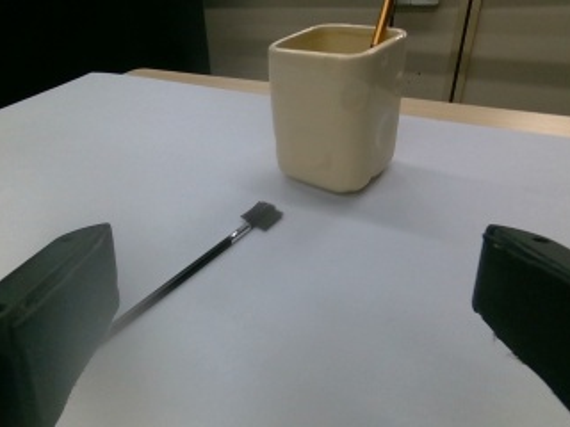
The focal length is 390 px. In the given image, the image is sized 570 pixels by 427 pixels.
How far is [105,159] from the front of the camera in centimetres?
39.5

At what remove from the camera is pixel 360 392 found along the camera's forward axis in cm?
18.5

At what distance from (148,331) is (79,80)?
0.573 meters

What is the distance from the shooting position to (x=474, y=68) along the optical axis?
4.574ft

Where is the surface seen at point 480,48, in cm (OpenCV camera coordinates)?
(66.1, -56.2, 135.6)

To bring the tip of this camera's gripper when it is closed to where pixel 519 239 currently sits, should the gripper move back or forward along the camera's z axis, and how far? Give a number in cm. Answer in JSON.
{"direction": "back", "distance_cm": 2.9}

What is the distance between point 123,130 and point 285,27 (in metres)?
1.323

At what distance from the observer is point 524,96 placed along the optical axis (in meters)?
1.378

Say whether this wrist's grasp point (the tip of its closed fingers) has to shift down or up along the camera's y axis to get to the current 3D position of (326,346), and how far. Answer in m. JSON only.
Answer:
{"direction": "down", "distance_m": 0.064}

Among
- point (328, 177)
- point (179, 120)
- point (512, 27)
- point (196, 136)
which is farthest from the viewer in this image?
point (512, 27)

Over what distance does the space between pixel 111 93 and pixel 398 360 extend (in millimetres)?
549

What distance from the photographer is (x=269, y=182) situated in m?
0.339

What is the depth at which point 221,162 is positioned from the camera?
37.2cm

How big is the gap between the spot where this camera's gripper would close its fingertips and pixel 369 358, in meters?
0.117

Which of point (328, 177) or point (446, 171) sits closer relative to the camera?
point (328, 177)

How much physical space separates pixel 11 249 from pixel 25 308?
284 millimetres

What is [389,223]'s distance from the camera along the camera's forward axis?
0.285m

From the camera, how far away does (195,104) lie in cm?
50.5

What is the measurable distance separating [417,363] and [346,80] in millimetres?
173

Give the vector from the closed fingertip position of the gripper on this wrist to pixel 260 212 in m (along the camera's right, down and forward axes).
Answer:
(-0.020, -0.007, 0.187)

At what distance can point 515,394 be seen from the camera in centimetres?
18.2

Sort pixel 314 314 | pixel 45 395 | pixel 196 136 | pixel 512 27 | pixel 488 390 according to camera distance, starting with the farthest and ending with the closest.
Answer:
pixel 512 27 → pixel 196 136 → pixel 314 314 → pixel 488 390 → pixel 45 395

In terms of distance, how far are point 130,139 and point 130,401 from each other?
31.6cm

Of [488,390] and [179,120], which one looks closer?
[488,390]

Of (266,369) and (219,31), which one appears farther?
(219,31)

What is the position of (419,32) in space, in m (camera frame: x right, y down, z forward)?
(0.472, -0.639, 1.391)

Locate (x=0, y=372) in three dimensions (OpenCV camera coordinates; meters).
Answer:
(-0.043, 0.024, 0.056)
